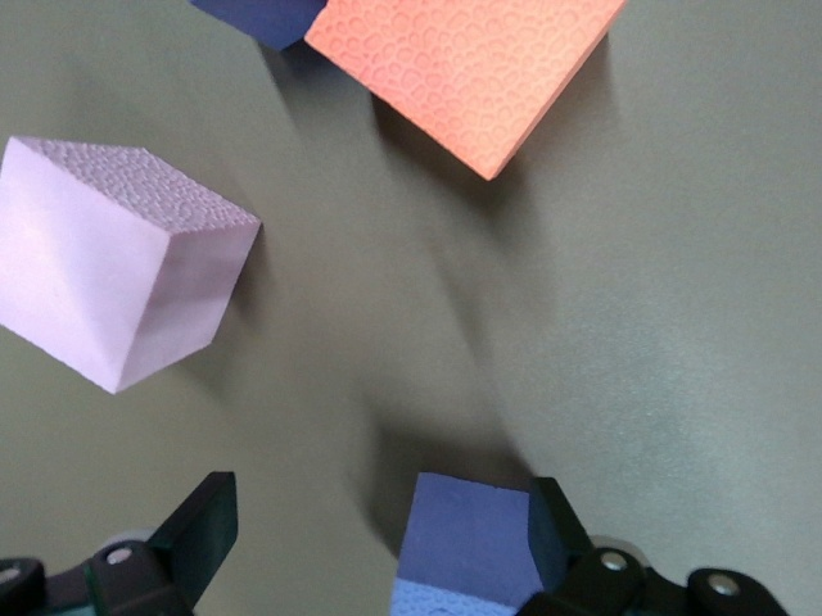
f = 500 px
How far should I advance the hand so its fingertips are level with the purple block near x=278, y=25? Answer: 0.5 inches
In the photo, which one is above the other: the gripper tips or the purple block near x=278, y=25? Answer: the purple block near x=278, y=25
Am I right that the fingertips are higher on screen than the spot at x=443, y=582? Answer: yes
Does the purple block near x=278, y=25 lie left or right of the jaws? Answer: left
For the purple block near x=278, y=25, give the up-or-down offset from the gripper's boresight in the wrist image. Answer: up by 6.2 inches
